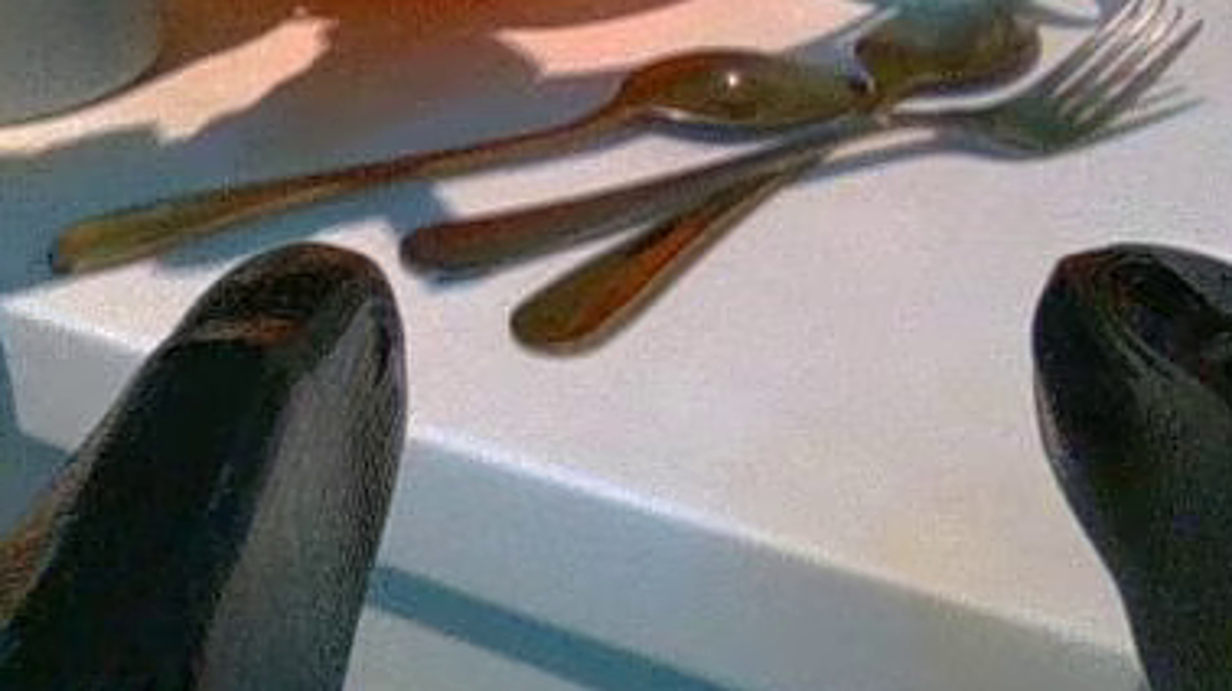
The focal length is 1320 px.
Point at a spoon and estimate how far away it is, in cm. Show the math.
Position in the image: (715, 89)
Opposite edges: (68, 226), (828, 72)
Size in the image = sqrt((828 - 68)^2 + (226 - 72)^2) = 775 px
Actual size: about 17.7 cm
Distance from the camera = focal length * actual size / size in the image = 1320 * 17.7 / 775 = 30.1 cm
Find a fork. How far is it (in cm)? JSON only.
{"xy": [1086, 102], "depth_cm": 31.0}
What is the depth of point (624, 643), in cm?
21.6
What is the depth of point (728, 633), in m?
0.203
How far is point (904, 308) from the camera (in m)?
0.243
